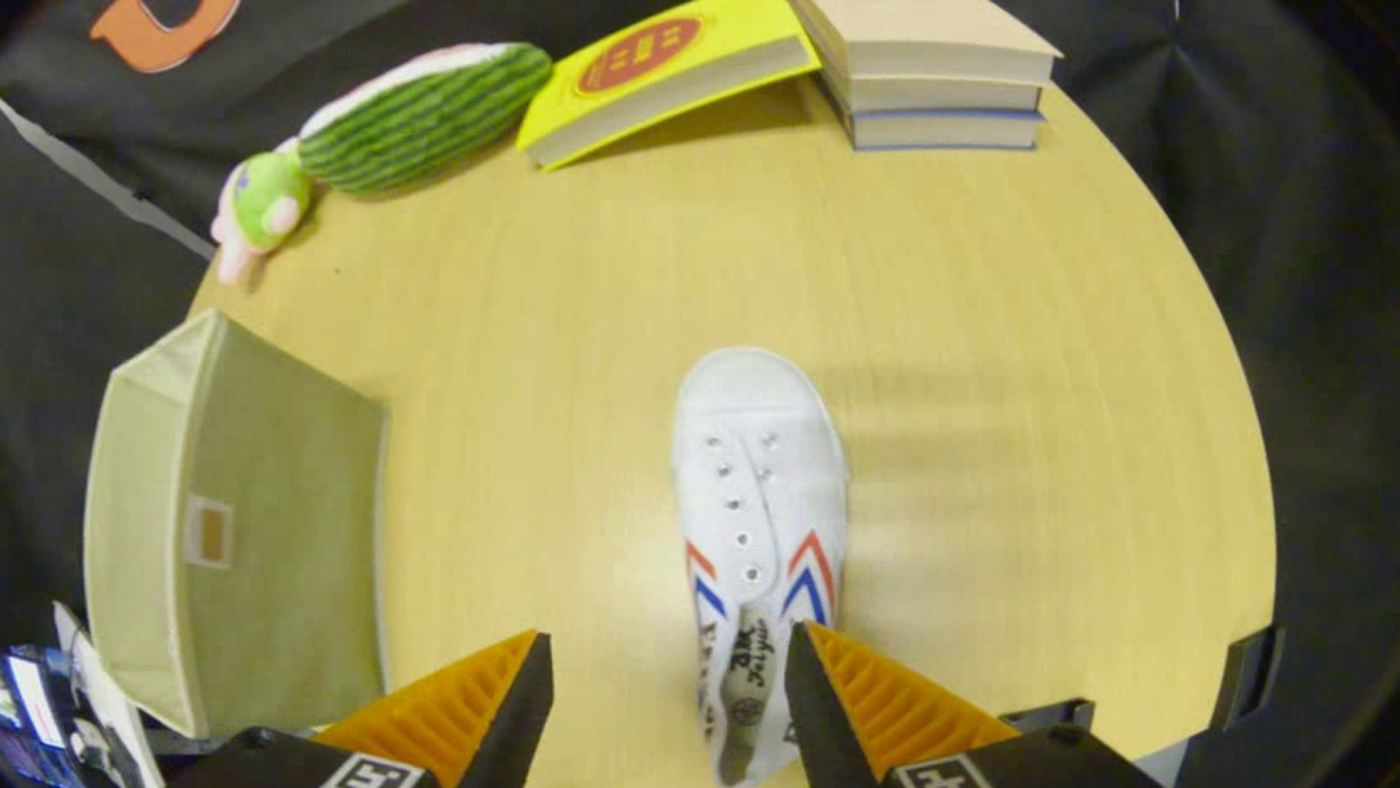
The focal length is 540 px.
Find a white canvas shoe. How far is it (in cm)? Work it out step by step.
Location: (754, 517)
Endpoints: (688, 574), (844, 557)
Size in pixels = sqrt((844 - 688)^2 + (574 - 557)^2) = 157 px
Real size ≈ 7.1 cm
Depth = focal length * real size / size in pixels = 540 * 7.1 / 157 = 24.4 cm
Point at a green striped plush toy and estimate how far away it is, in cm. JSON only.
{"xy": [403, 120], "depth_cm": 37.7}
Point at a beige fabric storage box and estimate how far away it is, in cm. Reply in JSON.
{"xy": [234, 536], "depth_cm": 22.4}
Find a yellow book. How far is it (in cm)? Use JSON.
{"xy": [663, 63], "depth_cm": 34.2}
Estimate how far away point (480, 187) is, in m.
0.464
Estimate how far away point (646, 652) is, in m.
0.269
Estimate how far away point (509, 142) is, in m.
0.480
